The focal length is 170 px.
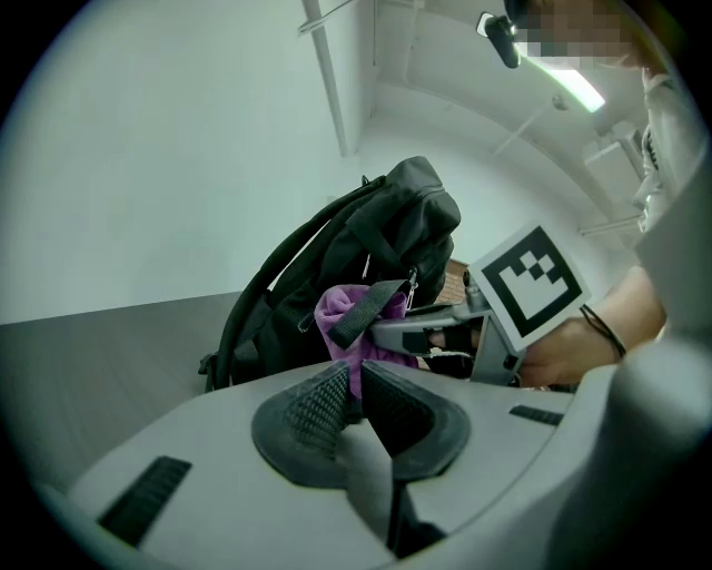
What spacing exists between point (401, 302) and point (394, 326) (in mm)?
45

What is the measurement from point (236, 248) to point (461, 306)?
2.591ft

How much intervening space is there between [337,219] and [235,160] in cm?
58.5

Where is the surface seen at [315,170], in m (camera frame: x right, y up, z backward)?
(-0.296, 0.798, -1.103)

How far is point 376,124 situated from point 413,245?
2419 mm

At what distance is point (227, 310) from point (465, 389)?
0.643 metres

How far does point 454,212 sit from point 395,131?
226.3 centimetres

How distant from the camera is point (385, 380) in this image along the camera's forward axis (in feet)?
0.266

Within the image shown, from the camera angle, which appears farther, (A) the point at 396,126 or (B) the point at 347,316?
(A) the point at 396,126

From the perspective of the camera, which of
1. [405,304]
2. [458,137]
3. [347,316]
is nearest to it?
[347,316]

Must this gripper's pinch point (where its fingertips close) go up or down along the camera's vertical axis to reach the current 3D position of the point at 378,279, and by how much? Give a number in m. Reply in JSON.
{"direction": "up", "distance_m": 0.052}

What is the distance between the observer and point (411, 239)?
199mm

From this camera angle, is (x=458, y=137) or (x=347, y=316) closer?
(x=347, y=316)

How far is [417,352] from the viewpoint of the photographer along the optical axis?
13.7 centimetres

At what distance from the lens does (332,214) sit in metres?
0.239

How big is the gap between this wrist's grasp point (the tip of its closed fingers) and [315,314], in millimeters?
89

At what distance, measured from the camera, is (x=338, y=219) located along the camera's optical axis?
8.68 inches

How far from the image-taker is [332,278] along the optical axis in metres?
0.200

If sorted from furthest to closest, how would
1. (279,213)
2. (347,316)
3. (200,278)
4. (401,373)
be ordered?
(279,213)
(200,278)
(347,316)
(401,373)

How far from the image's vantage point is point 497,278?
8.6cm

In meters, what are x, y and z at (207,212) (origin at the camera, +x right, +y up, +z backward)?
(-0.494, 0.222, -0.431)

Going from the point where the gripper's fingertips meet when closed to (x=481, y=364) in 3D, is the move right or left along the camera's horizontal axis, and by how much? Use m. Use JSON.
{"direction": "right", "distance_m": 0.077}

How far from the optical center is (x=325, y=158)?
3.906 ft

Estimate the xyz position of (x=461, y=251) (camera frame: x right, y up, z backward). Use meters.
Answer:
(1.187, 0.309, -1.695)

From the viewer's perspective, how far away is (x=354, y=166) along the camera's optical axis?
1.640 m

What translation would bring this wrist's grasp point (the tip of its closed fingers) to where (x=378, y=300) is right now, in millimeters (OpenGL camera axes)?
(15, 32, -57)

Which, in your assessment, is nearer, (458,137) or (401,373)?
(401,373)
